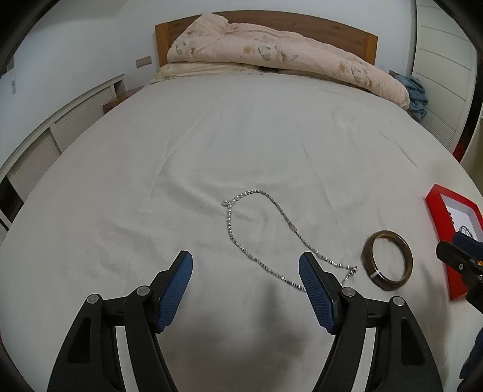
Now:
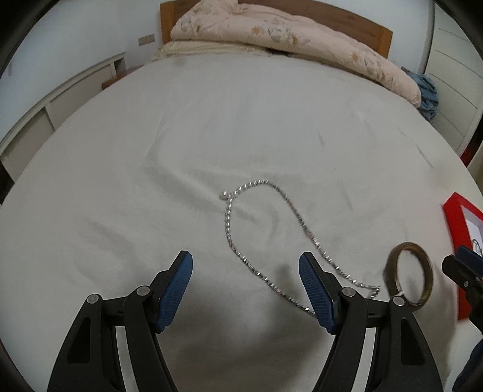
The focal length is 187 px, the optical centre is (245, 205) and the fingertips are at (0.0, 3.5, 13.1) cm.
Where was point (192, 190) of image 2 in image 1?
[199, 200]
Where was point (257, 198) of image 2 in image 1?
[251, 203]
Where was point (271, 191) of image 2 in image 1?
[262, 197]
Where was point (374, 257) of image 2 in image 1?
[353, 245]
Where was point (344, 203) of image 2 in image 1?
[325, 203]
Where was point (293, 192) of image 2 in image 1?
[280, 197]
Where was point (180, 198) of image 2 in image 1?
[190, 207]
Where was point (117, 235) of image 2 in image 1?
[136, 238]
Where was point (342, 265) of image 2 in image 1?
[321, 250]
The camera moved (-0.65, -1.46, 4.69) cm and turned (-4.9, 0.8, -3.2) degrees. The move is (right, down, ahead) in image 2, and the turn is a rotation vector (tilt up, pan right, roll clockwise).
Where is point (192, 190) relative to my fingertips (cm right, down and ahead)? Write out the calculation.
Same point in image 1: (199, 200)
Lens distortion: too large to triangulate
Depth by eye ≈ 17.8 cm
Right of the camera ≈ -5.2 cm
Down from the camera ≈ -1.5 cm
From the fingertips = (right, down, depth) − fingertips = (-5.2, -1.5, 17.8) − (0.0, 3.5, 13.1) = (-5.2, -5.0, 4.7) cm
Between the fingers? no
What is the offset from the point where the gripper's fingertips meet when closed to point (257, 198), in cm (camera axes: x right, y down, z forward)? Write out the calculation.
Same point in image 1: (251, 203)
Lens distortion: small
Corrected for the turn = (251, 203) rotated by (4.9, -0.8, 3.2) degrees = (249, 187)
Shift in y = 187 − 198 = -11 px
Pixels from centre = 187 − 205 = -18 px
Depth = (focal length × move down − pixels from centre × move ahead) / shift = (187 × (-1.46) − (-18) × 4.69) / (-11) = (-273.02 − (-84.42)) / (-11) = -188.6 / (-11) = 17.1 cm
Right of the camera = (x − centre x) × depth / focal length = (257 − 245) × 17.1 / 187 = 1.1 cm
Down from the camera = (y − centre y) × depth / focal length = (198 − 205) × 17.1 / 187 = -0.6 cm
From the fingertips = (right, down, depth) − fingertips = (1.1, -0.6, 17.1) − (0.0, 3.5, 13.1) = (1.1, -4.1, 4.0) cm
Between the fingers? no
